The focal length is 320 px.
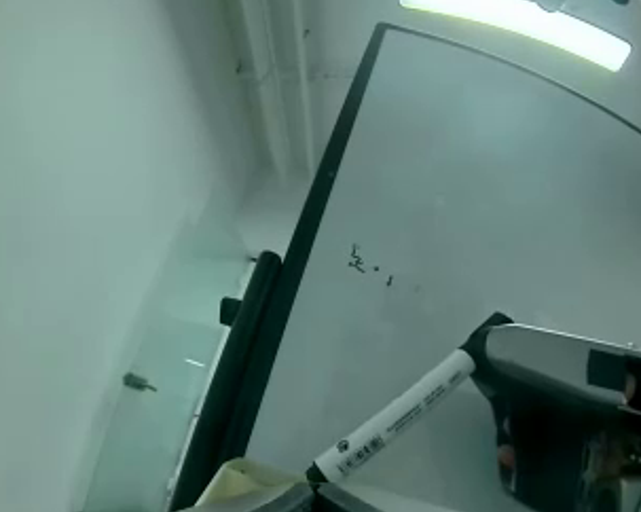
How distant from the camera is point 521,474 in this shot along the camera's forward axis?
0.153m

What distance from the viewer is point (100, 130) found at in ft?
4.564

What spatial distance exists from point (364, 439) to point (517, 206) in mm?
343

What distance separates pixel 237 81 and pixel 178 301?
1.808 meters

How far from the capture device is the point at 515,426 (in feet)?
0.540

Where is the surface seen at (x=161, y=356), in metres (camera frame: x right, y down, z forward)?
(-1.116, 0.667, 2.001)

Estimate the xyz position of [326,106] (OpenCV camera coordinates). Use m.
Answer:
(0.058, -1.295, 2.754)

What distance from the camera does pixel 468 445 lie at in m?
0.216

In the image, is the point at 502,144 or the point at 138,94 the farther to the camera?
the point at 138,94

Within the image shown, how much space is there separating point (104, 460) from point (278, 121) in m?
2.867

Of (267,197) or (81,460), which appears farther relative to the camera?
(267,197)

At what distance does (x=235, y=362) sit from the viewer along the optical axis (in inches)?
9.17

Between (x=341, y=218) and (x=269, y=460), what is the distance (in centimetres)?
23.1

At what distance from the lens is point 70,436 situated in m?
1.269

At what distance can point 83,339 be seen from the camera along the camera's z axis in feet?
4.603

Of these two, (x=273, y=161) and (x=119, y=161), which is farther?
(x=273, y=161)

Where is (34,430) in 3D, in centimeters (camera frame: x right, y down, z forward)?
(-141.1, 77.1, 107.1)

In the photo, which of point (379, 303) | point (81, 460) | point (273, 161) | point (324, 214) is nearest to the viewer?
point (379, 303)

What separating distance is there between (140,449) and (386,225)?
7.690 ft

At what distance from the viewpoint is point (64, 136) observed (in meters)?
1.199

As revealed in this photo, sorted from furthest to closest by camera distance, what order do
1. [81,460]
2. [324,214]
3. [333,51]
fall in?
1. [333,51]
2. [81,460]
3. [324,214]

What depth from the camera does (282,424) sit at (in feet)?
0.718

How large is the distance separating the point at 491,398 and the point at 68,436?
201.8cm
